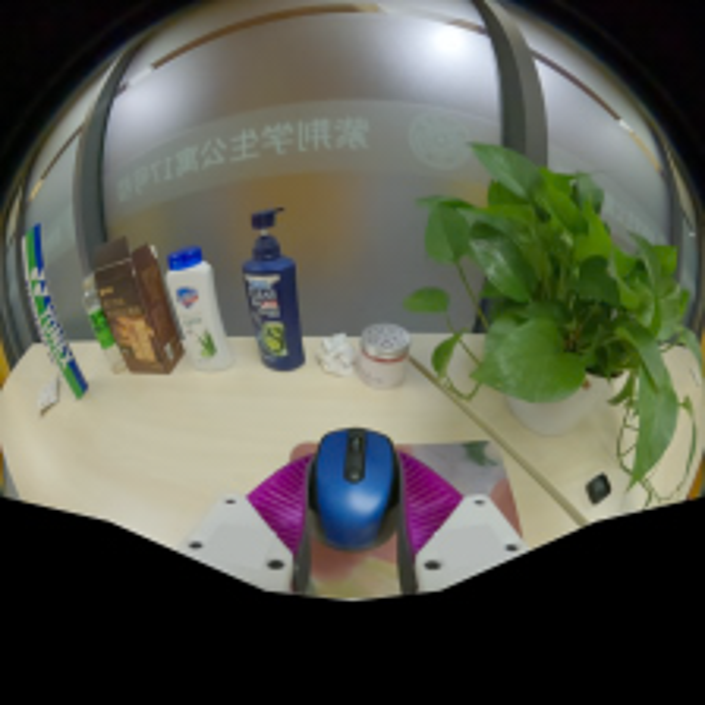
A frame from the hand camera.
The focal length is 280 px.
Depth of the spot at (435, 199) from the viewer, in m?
0.36 m.
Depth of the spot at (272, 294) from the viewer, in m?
0.34 m.
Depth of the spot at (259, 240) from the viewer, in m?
0.32 m.
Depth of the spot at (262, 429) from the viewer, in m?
0.33 m.
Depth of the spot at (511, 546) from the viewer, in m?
0.06 m.
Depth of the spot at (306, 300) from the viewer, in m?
0.56 m.
